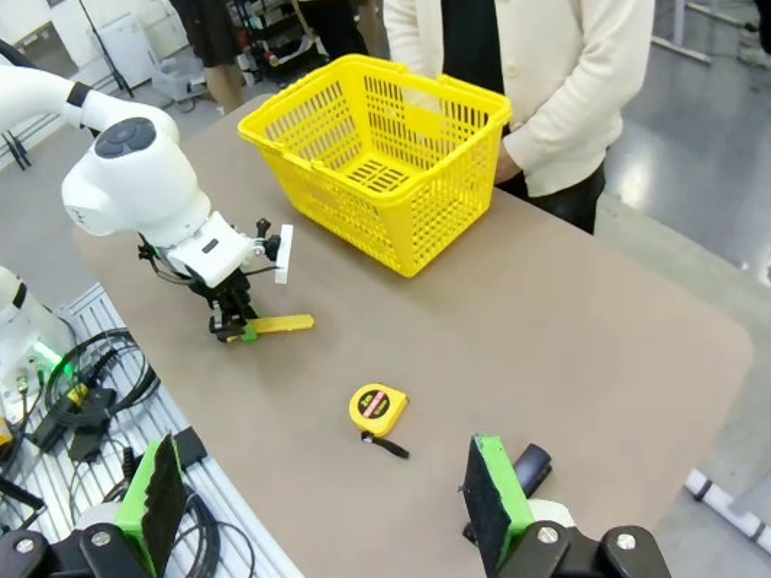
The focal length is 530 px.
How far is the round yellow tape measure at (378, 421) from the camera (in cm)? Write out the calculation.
Actual span ≈ 7.2 cm
Endpoints: (378, 384), (378, 444)
Span in the image = 444 - 384 = 60 px
Depth = focal length · actual span / span in the image = 530 · 7.2 / 60 = 63.6 cm
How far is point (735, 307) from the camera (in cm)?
143.6
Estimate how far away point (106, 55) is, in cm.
384.9
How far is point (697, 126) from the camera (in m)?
2.04
